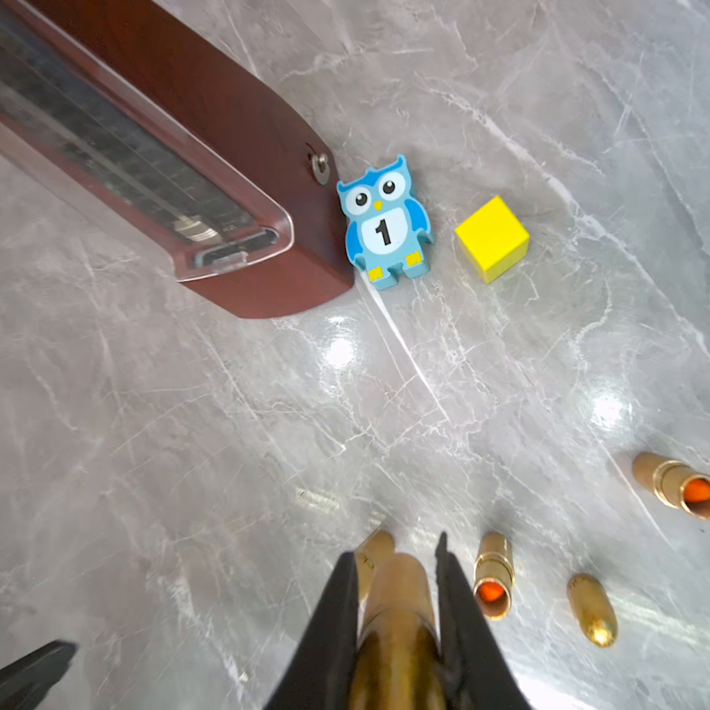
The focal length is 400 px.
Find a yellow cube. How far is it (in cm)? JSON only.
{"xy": [492, 238], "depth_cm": 21.7}
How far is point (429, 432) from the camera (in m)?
0.24
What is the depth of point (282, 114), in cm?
22.2
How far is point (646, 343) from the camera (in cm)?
21.9
